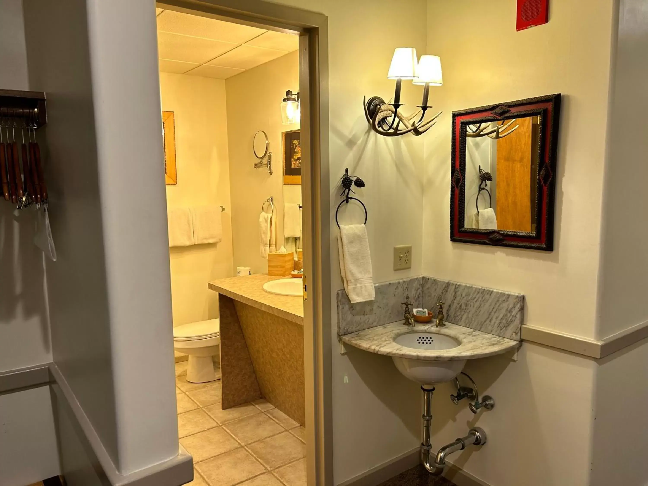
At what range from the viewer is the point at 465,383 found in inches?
91.3

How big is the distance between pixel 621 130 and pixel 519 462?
144cm

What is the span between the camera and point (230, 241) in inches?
169

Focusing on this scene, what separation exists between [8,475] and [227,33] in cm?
242

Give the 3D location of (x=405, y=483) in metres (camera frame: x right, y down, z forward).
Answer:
(0.41, 1.20, 2.43)

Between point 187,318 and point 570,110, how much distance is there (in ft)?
10.8

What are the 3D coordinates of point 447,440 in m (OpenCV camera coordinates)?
(0.62, 1.00, 2.46)

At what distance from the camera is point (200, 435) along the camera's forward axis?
294cm

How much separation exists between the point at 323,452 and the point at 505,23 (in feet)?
6.66

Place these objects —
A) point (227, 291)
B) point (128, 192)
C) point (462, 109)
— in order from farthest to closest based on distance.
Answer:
1. point (227, 291)
2. point (462, 109)
3. point (128, 192)

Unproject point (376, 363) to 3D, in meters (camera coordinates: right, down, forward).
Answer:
(0.26, 0.58, 2.36)

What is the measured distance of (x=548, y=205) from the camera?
6.34 ft

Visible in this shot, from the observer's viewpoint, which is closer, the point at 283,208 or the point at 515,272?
the point at 515,272

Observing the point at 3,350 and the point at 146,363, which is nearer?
the point at 146,363

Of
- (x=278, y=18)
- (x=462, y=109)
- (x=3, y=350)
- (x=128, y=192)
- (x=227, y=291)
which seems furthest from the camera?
(x=227, y=291)

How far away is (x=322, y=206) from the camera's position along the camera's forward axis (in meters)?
2.08

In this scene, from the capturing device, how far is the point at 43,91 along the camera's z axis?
138cm

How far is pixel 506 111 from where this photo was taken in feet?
6.72

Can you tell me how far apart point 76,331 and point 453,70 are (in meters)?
1.91

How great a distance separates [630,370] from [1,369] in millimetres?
2377

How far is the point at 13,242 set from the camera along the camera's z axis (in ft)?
5.00

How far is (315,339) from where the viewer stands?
218 cm
